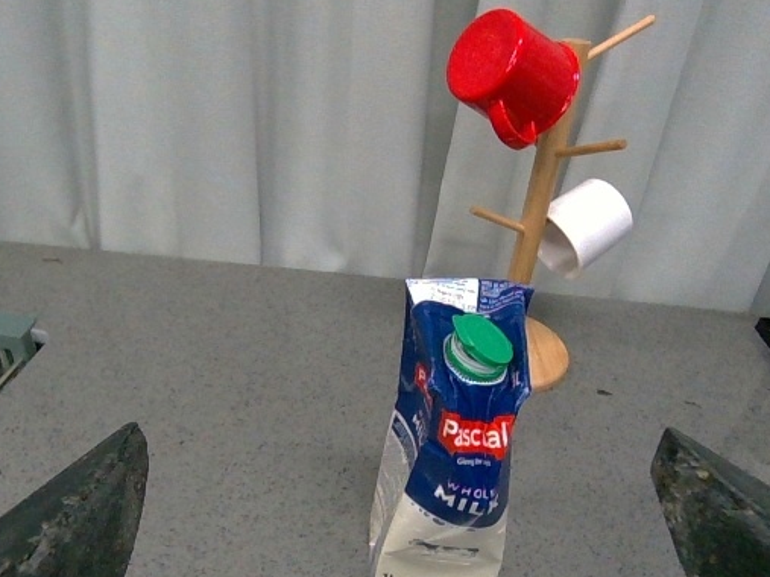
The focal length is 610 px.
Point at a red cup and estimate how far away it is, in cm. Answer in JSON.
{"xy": [514, 75], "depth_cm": 40.6}
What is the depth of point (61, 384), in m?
0.540
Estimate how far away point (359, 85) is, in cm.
61.6
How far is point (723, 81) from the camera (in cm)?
58.4
